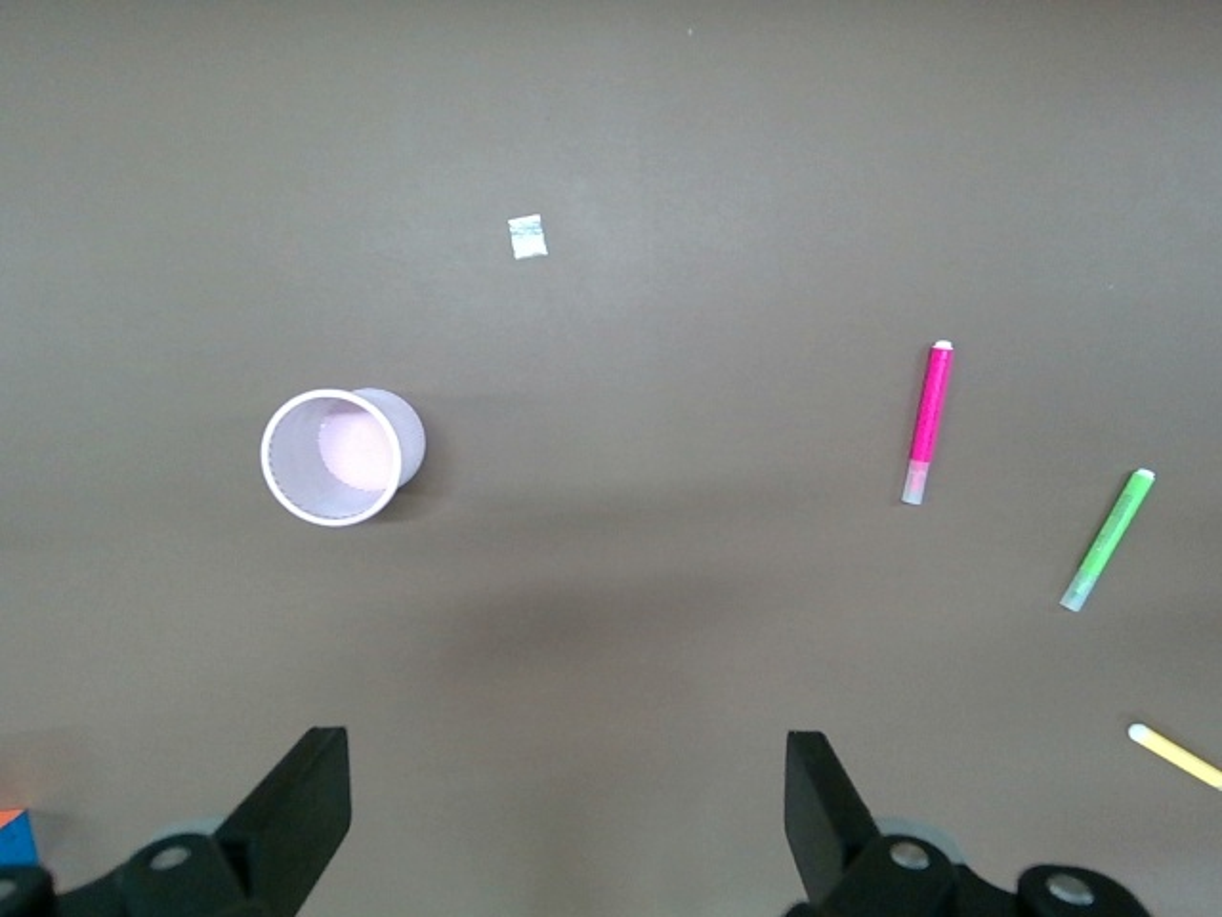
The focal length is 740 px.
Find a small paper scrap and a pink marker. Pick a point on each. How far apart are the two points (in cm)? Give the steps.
Small paper scrap: at (527, 239), depth ≈ 55.3 cm
Pink marker: at (940, 354), depth ≈ 57.7 cm
Offset in the image plane ≈ 33.0 cm
Depth offset = 57.7 − 55.3 = 2.4 cm
Distance = √(offset in the image plane² + depth offset²) = √(33.0² + 2.4²) = 33.1 cm
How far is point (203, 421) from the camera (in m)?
0.562
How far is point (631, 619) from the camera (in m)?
0.608
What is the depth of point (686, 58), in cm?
53.8
